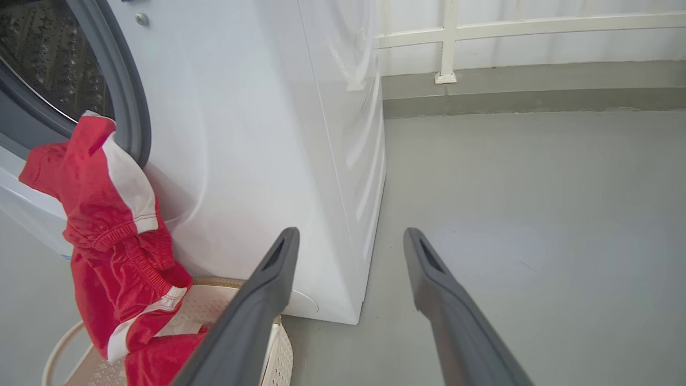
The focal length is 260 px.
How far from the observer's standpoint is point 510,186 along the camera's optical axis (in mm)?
654

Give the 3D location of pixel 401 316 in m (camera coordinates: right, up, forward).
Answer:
(0.104, -0.181, 0.463)

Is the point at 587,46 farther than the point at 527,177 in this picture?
Yes

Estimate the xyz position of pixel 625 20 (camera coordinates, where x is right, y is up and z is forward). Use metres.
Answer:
(0.932, 0.635, 0.798)

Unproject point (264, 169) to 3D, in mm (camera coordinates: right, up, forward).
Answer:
(-68, 38, 230)

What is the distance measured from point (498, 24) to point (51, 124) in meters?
1.193

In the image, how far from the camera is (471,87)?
3.132 ft

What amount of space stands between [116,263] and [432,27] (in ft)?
3.754

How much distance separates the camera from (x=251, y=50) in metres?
0.163

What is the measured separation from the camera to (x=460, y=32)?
2.990 ft

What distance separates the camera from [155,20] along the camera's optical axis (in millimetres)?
176

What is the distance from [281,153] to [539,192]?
65.9cm

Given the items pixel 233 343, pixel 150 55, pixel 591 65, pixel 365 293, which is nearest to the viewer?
pixel 233 343

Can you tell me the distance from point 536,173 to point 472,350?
2.560 feet

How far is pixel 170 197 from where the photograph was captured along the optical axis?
0.314m

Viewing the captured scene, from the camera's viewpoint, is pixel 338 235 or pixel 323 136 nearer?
pixel 323 136

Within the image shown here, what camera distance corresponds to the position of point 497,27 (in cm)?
87.8

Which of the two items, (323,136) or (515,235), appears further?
(515,235)

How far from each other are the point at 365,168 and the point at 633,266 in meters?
0.517

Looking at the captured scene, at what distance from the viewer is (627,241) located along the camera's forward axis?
48.9 cm

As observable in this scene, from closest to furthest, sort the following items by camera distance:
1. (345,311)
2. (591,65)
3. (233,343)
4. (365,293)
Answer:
(233,343) → (345,311) → (365,293) → (591,65)

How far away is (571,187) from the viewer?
613mm

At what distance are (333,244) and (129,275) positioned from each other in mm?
270
